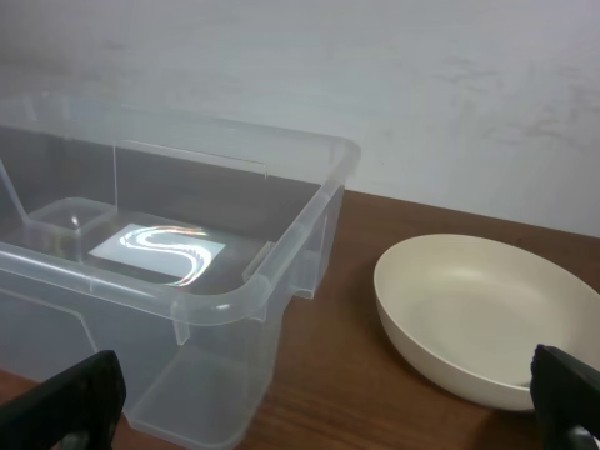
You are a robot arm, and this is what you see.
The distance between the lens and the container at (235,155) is 43 cm.
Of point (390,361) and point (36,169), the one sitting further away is point (36,169).
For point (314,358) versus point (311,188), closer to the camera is point (314,358).
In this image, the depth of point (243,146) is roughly 42 cm.
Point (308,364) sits 32 cm from the camera.
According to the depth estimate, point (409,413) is 29 cm from the camera.
